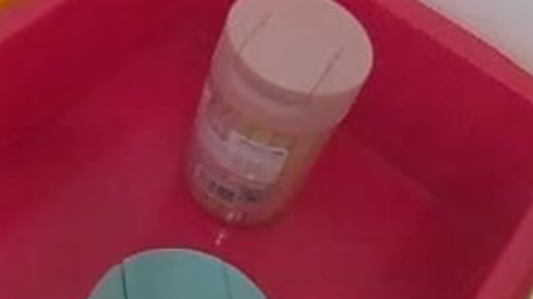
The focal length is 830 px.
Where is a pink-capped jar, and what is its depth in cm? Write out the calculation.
Position in the image: (293, 57)
Edges: (209, 70), (327, 138)
Apparent size = √((327 - 209)² + (138 - 70)²) = 136 px
True size ≈ 4.5 cm
Distance from the camera = focal length · true size / apparent size = 830 · 4.5 / 136 = 27.5 cm
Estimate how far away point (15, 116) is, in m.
0.295
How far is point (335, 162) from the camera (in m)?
0.338
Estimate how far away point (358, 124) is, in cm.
34.1
